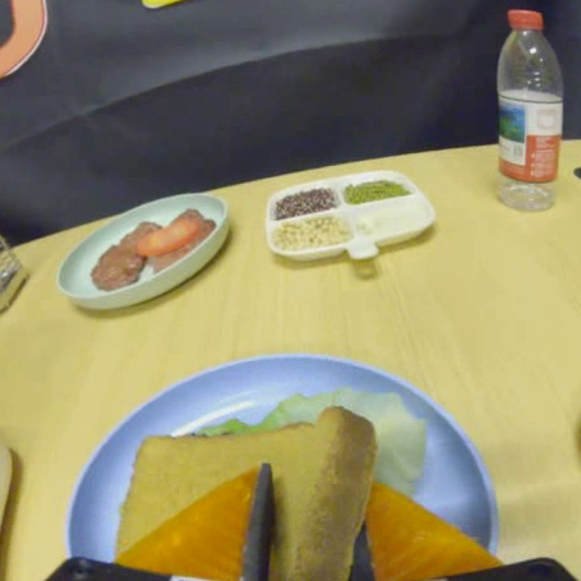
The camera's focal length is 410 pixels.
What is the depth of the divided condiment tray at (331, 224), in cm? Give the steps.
Physical span ≈ 16.0 cm
Edges: (265, 231), (430, 204)
Span in the image = √((430 − 265)² + (231 − 204)²) = 167 px
Distance from the camera = focal length × physical span ÷ span in the image = 410 × 16.0 ÷ 167 = 39.3 cm
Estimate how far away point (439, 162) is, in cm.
49.7
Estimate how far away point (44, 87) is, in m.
0.49
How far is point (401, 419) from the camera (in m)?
0.17
